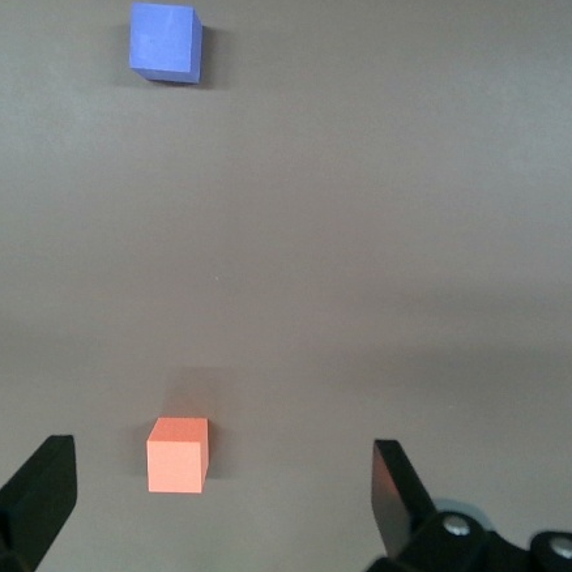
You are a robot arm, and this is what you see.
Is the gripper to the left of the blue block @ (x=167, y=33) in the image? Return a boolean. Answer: False
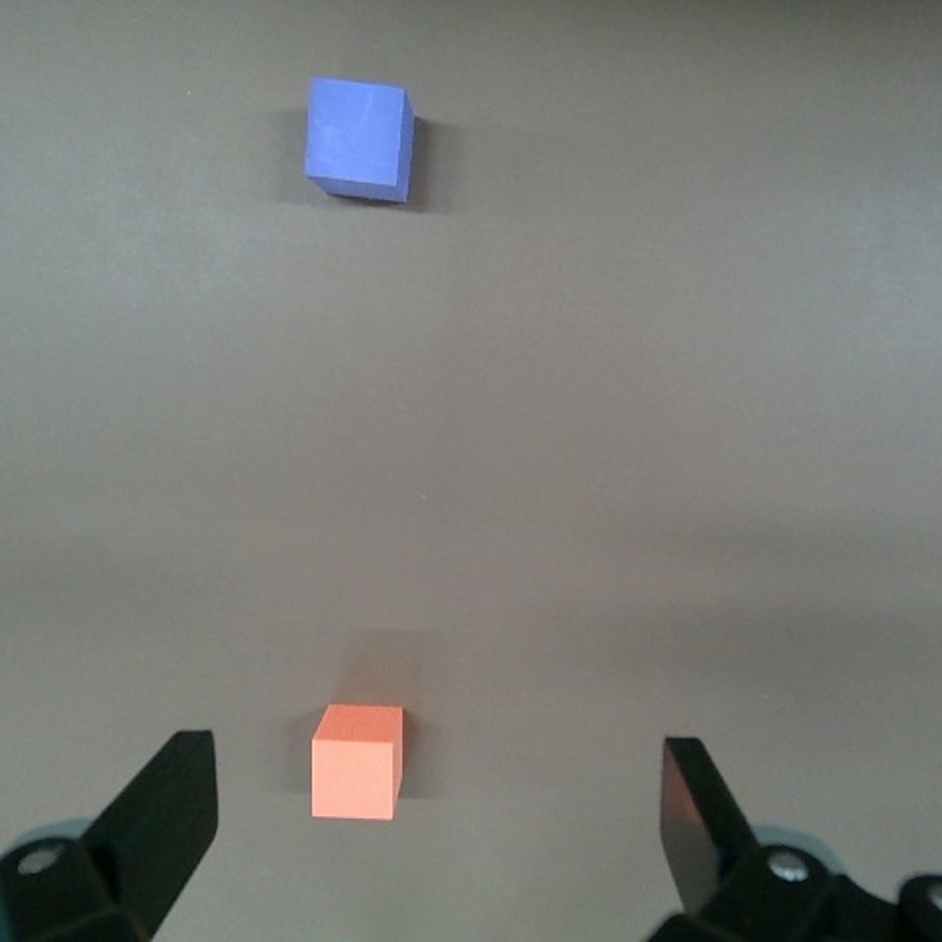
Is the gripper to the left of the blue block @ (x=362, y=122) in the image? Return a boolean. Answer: False
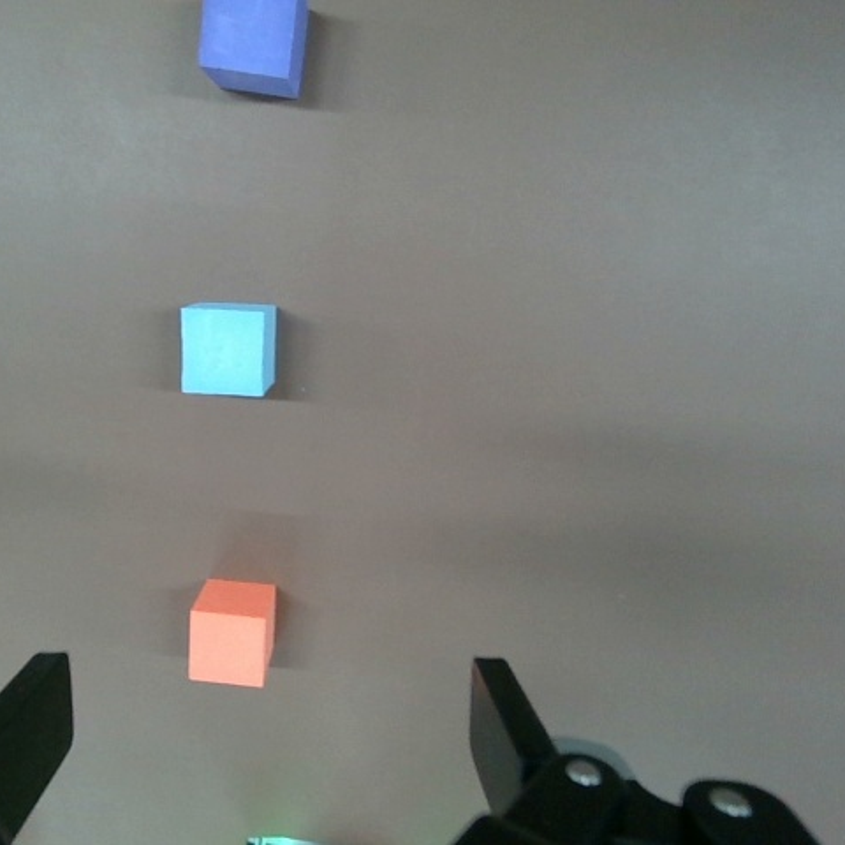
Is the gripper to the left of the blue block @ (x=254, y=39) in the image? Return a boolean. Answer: False
